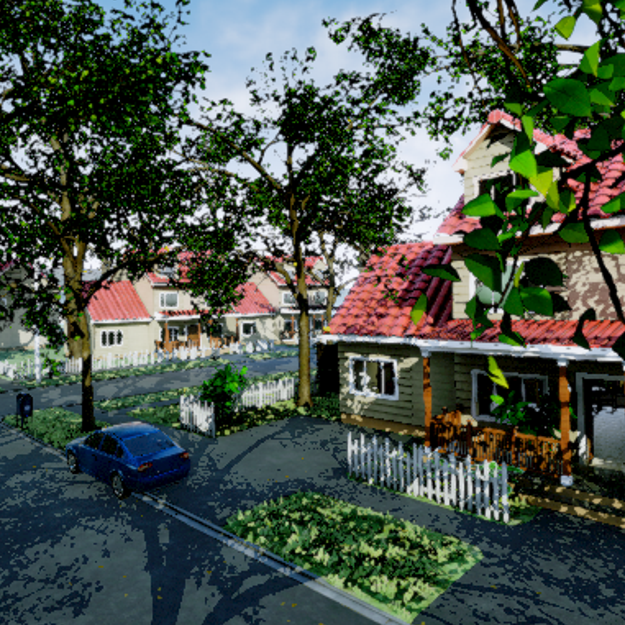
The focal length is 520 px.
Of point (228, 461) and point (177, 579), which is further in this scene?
point (228, 461)

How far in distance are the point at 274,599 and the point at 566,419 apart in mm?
7518

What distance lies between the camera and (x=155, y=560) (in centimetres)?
969

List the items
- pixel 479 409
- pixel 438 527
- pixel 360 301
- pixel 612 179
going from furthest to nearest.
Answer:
pixel 360 301 → pixel 479 409 → pixel 612 179 → pixel 438 527

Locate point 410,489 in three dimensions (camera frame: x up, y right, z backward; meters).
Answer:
(-4.18, 2.22, -12.97)

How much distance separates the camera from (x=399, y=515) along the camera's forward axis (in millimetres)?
11715

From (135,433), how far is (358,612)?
24.4 feet

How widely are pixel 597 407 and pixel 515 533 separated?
413 inches

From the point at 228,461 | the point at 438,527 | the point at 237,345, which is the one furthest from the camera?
the point at 237,345

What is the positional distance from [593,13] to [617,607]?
9309mm

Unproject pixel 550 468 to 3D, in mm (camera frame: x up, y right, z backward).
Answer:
(-3718, 5579, -13552)

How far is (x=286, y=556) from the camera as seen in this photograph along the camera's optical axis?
32.2 ft

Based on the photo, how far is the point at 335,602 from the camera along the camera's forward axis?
28.3ft

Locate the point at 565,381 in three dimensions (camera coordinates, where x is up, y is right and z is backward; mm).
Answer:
(-1483, 5406, -12314)

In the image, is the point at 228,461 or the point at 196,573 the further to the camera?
the point at 228,461

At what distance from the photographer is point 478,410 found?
51.3 ft

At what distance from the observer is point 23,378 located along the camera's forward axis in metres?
32.4

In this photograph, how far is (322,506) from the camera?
12223mm

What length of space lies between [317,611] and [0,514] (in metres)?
7.93

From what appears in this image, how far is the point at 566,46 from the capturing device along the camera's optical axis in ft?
98.2

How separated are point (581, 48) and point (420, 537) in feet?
95.8

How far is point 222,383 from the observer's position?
1823 cm

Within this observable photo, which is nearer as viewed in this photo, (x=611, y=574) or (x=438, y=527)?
(x=611, y=574)
